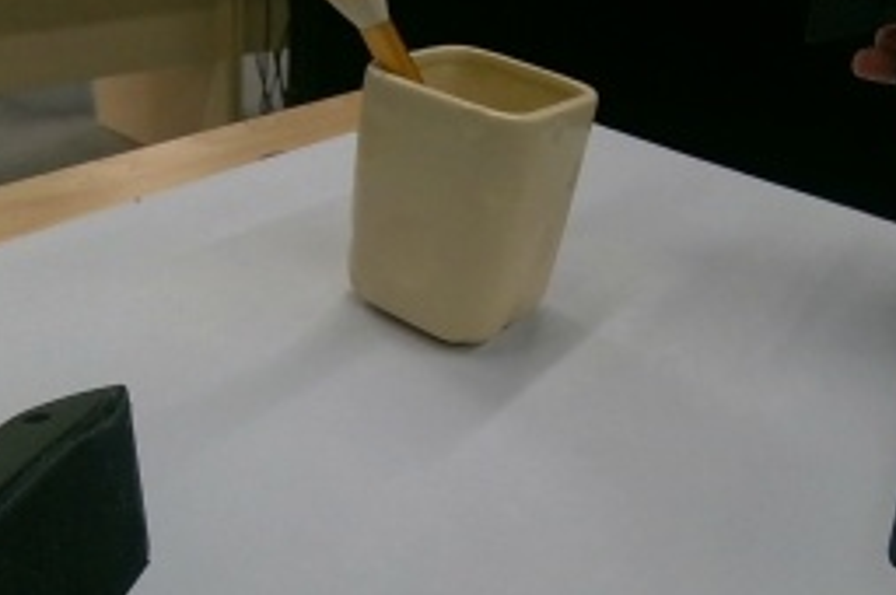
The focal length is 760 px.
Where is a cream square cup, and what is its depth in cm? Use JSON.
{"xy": [470, 138], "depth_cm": 29.6}
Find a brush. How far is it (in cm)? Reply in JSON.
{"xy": [369, 22], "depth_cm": 30.4}
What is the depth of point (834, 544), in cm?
29.2
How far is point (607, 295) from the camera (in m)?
0.42
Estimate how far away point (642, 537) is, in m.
0.28
